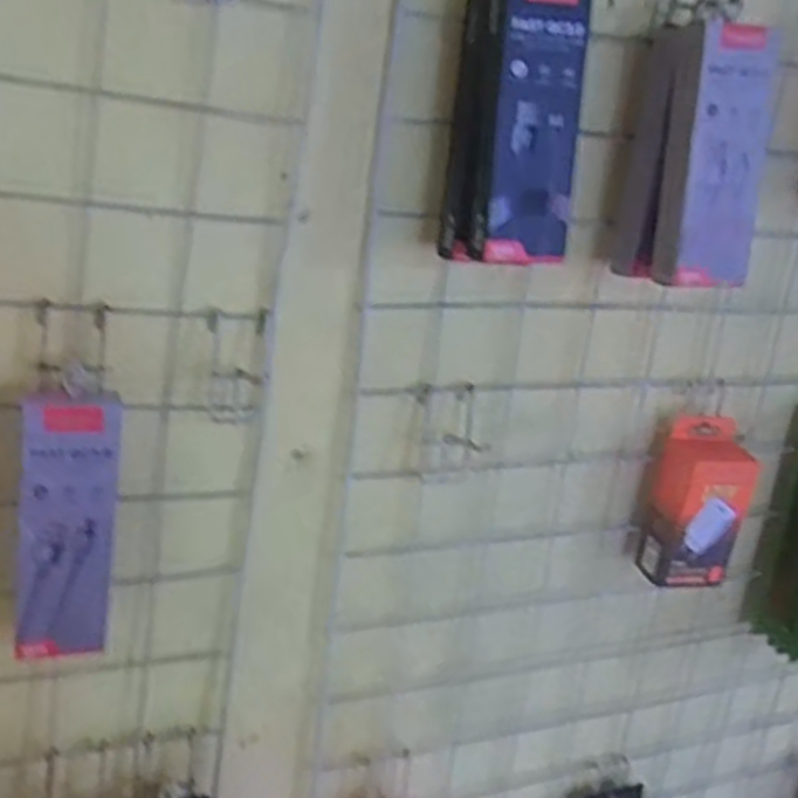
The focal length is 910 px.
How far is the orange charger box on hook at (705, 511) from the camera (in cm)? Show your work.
Opposite edges: (724, 416), (668, 586)
Real size: about 13.5 cm
Size in pixels = sqrt((724 - 668)^2 + (586 - 416)^2) = 179 px
Depth = focal length * real size / size in pixels = 910 * 13.5 / 179 = 68.6 cm
